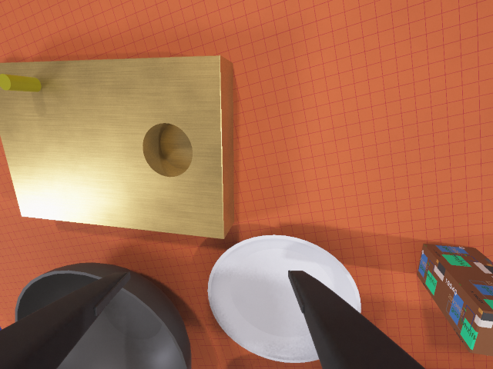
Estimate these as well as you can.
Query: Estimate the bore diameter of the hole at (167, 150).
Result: About 43 mm.
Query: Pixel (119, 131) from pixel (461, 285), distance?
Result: About 269 mm.
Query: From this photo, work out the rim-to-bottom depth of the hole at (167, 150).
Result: About 27 mm.
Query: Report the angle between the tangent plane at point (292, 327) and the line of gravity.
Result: About 90 degrees.
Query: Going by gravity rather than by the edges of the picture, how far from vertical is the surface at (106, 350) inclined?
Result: About 55 degrees.
